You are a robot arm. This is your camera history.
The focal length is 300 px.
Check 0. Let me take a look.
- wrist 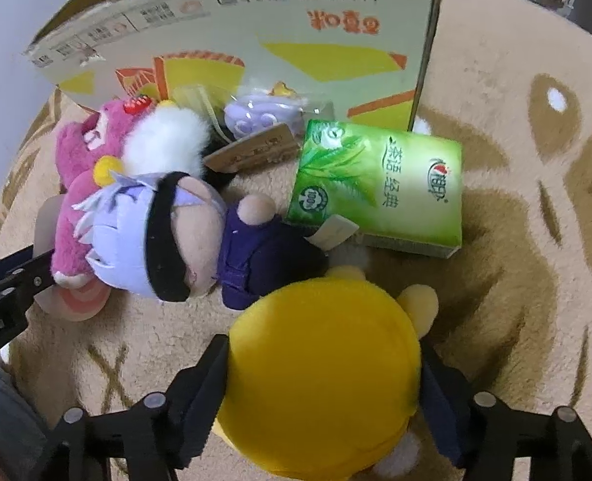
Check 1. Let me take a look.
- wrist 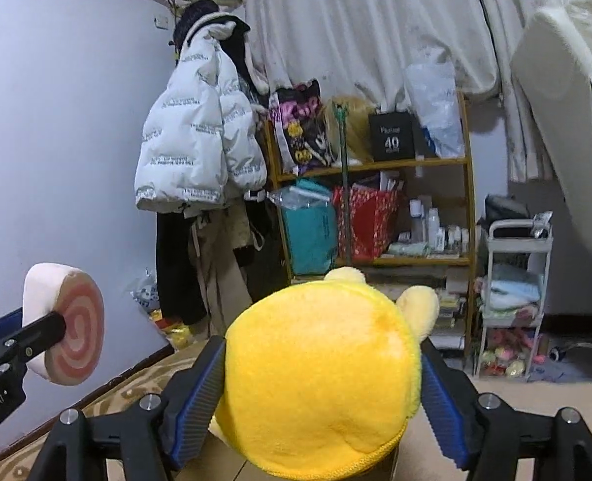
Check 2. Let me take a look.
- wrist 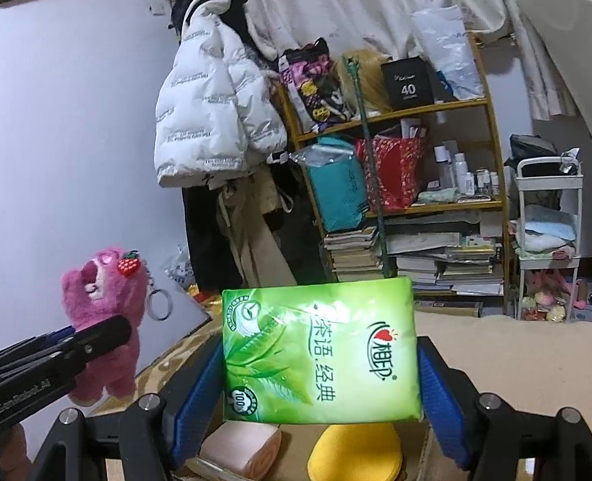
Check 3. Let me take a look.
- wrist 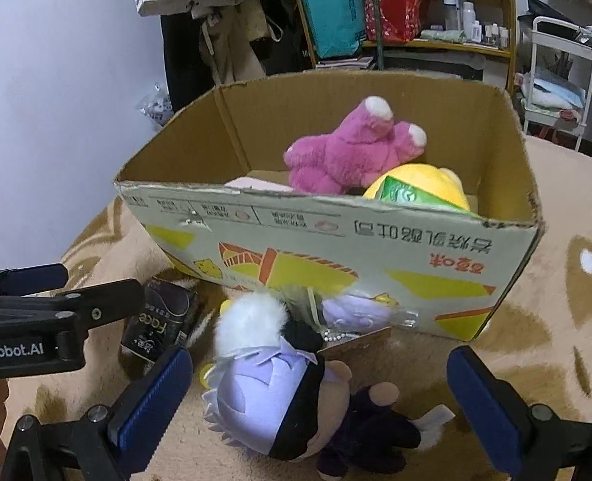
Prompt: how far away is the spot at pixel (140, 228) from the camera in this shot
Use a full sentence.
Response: The spot at pixel (140, 228) is at a depth of 34.0 cm.

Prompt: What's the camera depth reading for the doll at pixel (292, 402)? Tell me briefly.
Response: The doll at pixel (292, 402) sits 11.4 cm from the camera.

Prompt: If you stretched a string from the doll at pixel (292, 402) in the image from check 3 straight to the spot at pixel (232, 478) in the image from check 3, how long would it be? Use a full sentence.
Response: The spot at pixel (232, 478) in the image from check 3 lies at a distance from the doll at pixel (292, 402) in the image from check 3 of about 9.2 cm.

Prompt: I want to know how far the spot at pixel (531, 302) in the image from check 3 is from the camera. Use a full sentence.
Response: The estimated depth of the spot at pixel (531, 302) in the image from check 3 from the camera is 16.4 cm.

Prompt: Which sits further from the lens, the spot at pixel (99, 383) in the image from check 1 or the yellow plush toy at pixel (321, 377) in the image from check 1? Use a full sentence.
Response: Depth comparison of the yellow plush toy at pixel (321, 377) in the image from check 1 and the spot at pixel (99, 383) in the image from check 1: the farther is the spot at pixel (99, 383) in the image from check 1.

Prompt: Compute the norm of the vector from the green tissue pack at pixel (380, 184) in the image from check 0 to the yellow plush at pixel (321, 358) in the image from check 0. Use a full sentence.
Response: The vector from the green tissue pack at pixel (380, 184) in the image from check 0 to the yellow plush at pixel (321, 358) in the image from check 0 has a length of 7.2 cm.

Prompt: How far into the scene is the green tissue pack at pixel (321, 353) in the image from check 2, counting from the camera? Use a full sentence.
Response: Relative to the camera, the green tissue pack at pixel (321, 353) in the image from check 2 sits at a depth of 9.7 cm.

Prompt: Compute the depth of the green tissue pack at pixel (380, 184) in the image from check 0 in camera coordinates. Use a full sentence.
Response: Relative to the camera, the green tissue pack at pixel (380, 184) in the image from check 0 sits at a depth of 12.0 cm.

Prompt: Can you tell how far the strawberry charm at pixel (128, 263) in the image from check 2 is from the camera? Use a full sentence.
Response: Seen from the camera, the strawberry charm at pixel (128, 263) in the image from check 2 lies at a depth of 18.6 cm.

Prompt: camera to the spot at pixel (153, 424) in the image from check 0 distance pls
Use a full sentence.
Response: The distance from the camera to the spot at pixel (153, 424) in the image from check 0 is 6.3 cm.

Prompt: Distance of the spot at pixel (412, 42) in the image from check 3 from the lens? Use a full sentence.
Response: The distance between the lens and the spot at pixel (412, 42) in the image from check 3 is 75.4 cm.

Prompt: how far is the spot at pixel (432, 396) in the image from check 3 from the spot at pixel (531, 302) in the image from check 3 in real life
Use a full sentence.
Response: The estimated distance from the spot at pixel (432, 396) in the image from check 3 to the spot at pixel (531, 302) in the image from check 3 is 10.1 cm.

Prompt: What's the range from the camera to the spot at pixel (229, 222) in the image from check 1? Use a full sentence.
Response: Seen from the camera, the spot at pixel (229, 222) in the image from check 1 lies at a depth of 117.5 cm.

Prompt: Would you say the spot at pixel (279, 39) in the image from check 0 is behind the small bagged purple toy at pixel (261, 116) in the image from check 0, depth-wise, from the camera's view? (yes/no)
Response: No

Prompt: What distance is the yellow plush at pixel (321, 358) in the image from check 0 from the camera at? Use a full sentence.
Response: Measured from the camera, the yellow plush at pixel (321, 358) in the image from check 0 is 9.4 cm away.

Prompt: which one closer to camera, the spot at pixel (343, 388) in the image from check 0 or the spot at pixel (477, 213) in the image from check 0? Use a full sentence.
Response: Between the spot at pixel (343, 388) in the image from check 0 and the spot at pixel (477, 213) in the image from check 0, the one closer to the camera is the spot at pixel (343, 388) in the image from check 0.

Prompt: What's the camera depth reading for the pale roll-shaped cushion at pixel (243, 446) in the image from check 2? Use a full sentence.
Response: Seen from the camera, the pale roll-shaped cushion at pixel (243, 446) in the image from check 2 lies at a depth of 23.0 cm.

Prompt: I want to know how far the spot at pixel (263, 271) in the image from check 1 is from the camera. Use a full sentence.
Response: The spot at pixel (263, 271) in the image from check 1 appears at a camera distance of 125.9 cm.

